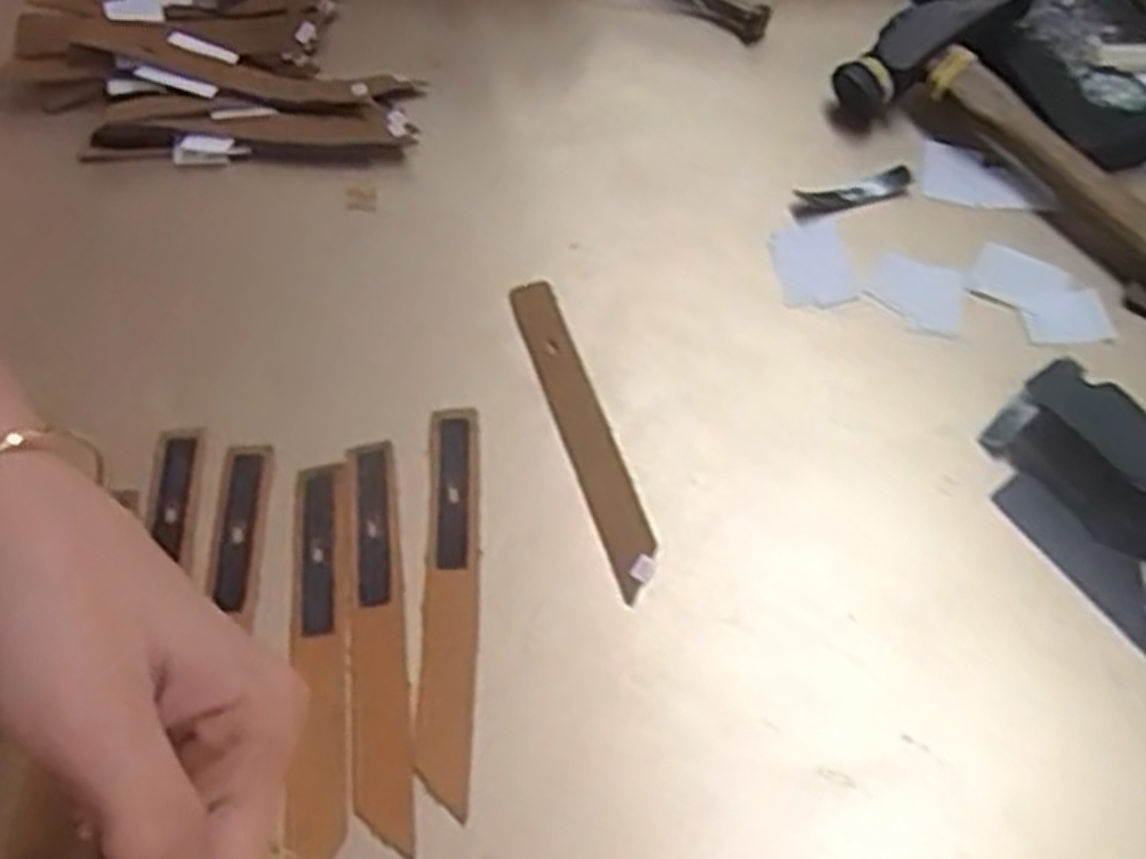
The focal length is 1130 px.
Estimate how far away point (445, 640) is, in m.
0.350
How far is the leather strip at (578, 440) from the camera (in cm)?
39.1
